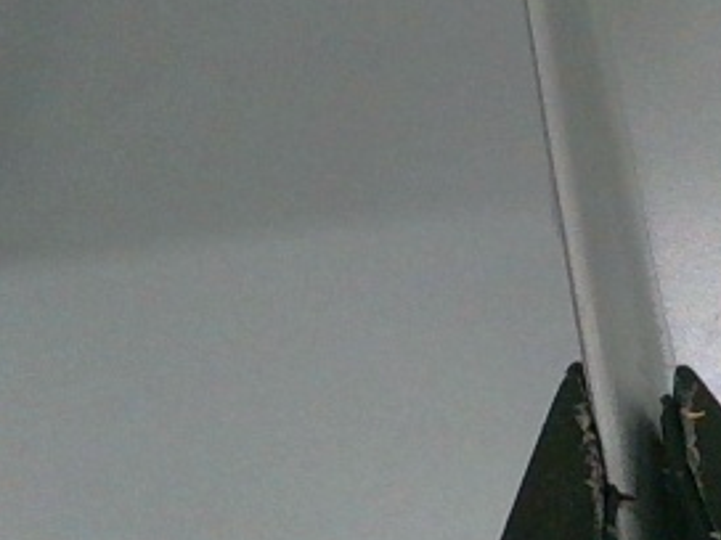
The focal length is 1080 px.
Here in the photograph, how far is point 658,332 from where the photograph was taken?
0.10 m

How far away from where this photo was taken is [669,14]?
0.387ft

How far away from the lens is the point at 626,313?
9.9cm

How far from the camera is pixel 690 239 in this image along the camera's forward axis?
107 mm

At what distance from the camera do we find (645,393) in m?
0.09

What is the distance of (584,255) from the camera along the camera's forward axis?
0.334 feet

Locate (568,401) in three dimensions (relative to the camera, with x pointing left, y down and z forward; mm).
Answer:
(-17, 11, 87)

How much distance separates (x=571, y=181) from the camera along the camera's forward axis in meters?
0.11

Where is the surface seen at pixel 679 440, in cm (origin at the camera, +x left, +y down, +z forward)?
(-2.5, 1.4, 8.4)

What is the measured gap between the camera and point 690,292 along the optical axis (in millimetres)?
105

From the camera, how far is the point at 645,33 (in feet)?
0.39

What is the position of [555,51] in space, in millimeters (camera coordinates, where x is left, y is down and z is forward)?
(-21, -24, 112)
